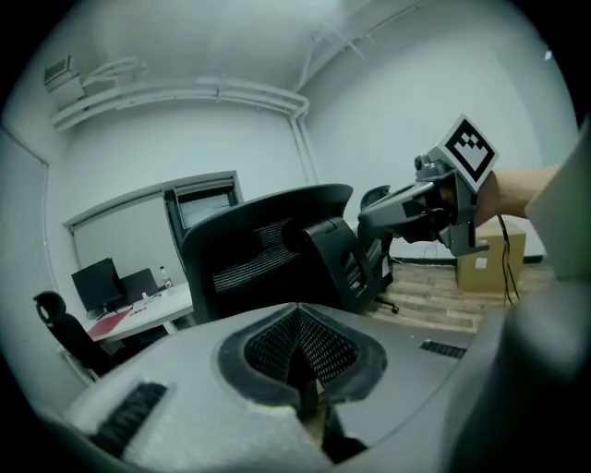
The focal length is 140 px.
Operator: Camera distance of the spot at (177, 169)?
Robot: 1.18 metres
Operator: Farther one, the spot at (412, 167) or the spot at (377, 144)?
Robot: The spot at (377, 144)
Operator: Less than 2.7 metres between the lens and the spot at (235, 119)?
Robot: Yes
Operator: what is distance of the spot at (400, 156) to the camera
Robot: 1.43 metres
